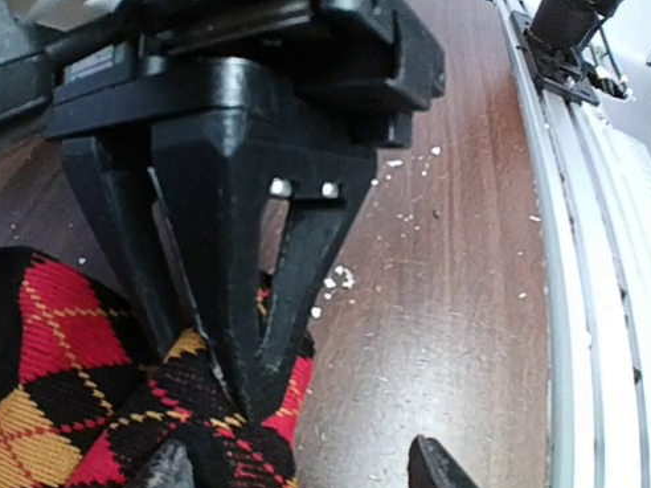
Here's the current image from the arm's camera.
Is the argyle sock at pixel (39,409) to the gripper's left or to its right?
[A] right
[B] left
[B] left
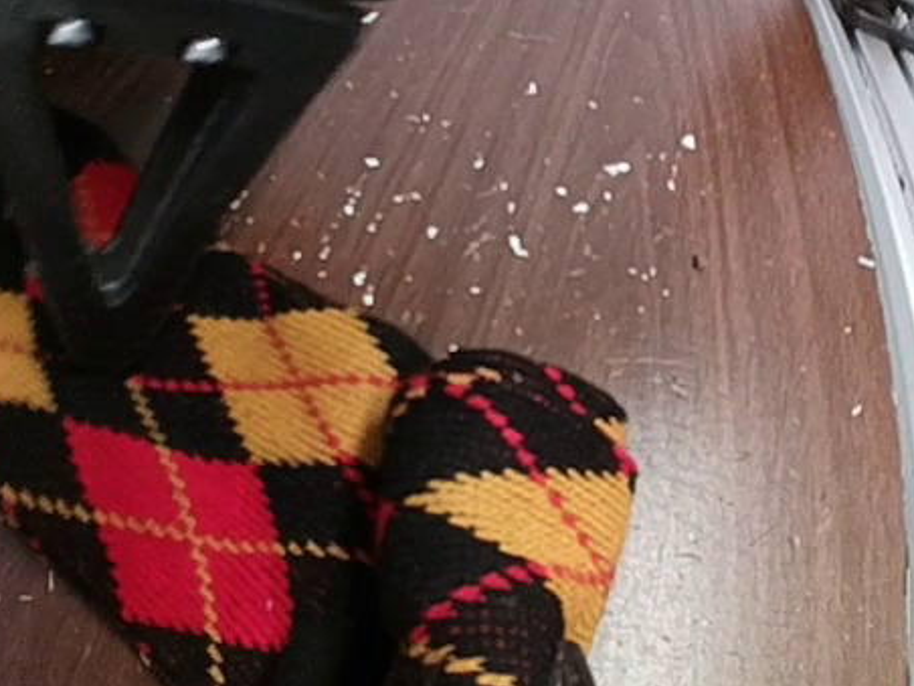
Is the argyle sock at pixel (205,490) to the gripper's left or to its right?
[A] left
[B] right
[A] left
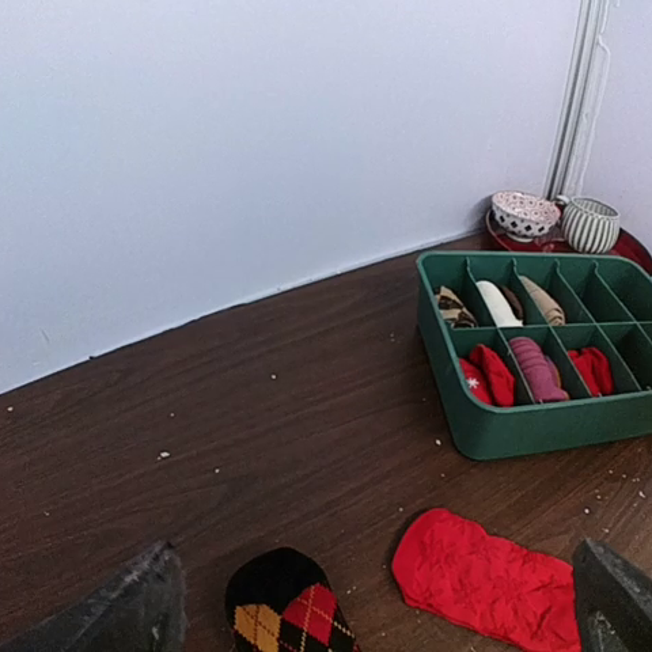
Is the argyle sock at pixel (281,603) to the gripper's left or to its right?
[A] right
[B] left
[B] left
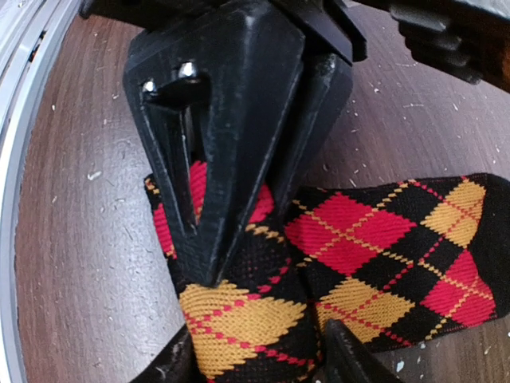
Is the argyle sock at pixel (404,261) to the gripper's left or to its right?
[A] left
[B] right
[B] right
